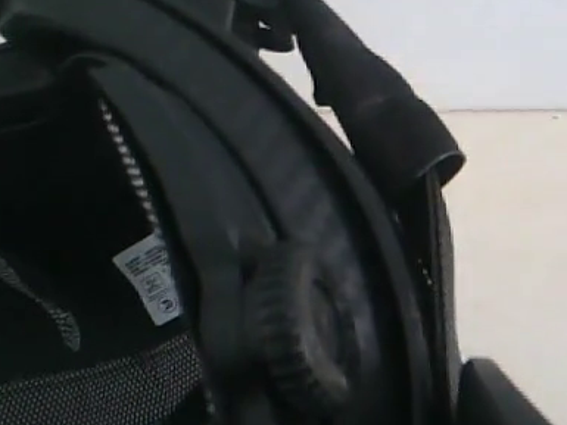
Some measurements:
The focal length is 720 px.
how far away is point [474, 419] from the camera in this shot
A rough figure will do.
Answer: approx. 10 centimetres
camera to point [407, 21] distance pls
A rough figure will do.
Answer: approx. 36 centimetres
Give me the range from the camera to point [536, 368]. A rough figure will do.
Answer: approx. 32 centimetres
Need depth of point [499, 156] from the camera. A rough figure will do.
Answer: approx. 36 centimetres
